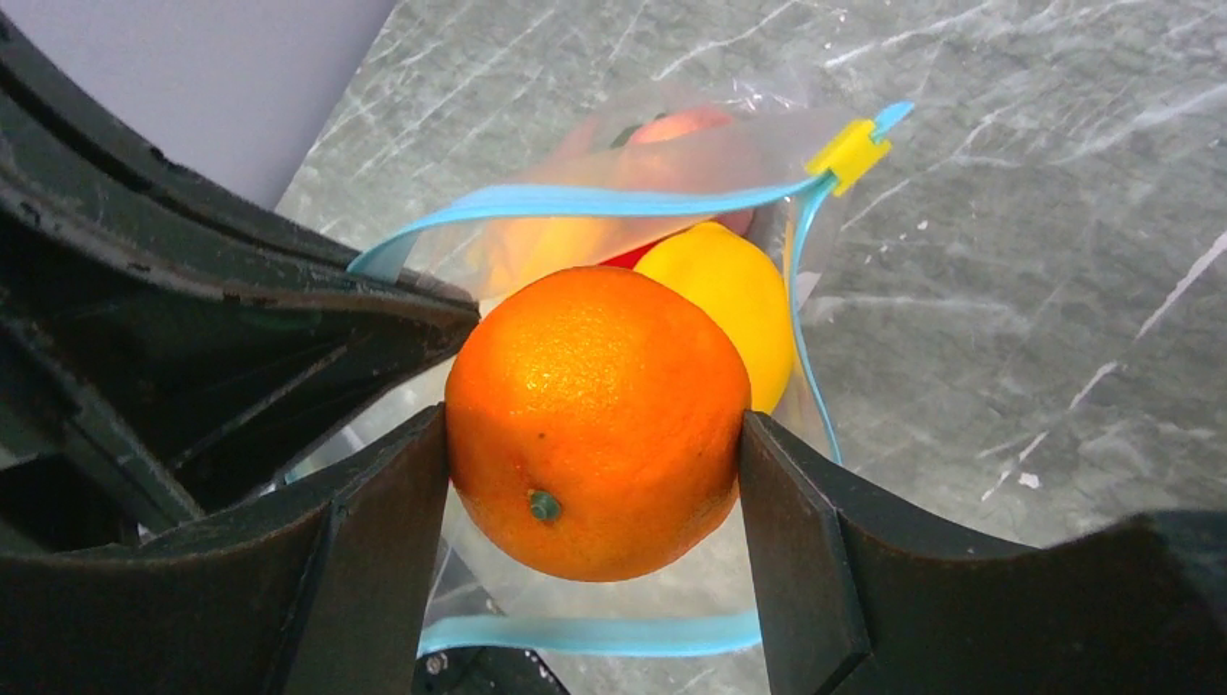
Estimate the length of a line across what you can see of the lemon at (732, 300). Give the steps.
Real span ~ 6.8 cm
Edges: (676, 234), (792, 369)
Span in pixels = sqrt((792 - 676)**2 + (369 - 234)**2) = 178 px
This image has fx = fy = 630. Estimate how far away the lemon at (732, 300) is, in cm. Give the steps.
Depth = focal length * real span / span in pixels = 630 * 6.8 / 178 = 24.1 cm
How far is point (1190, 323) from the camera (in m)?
0.26
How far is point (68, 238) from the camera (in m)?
0.08
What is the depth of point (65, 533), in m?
0.12
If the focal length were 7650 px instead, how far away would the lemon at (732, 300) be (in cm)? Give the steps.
Depth = focal length * real span / span in pixels = 7650 * 6.8 / 178 = 292.2 cm
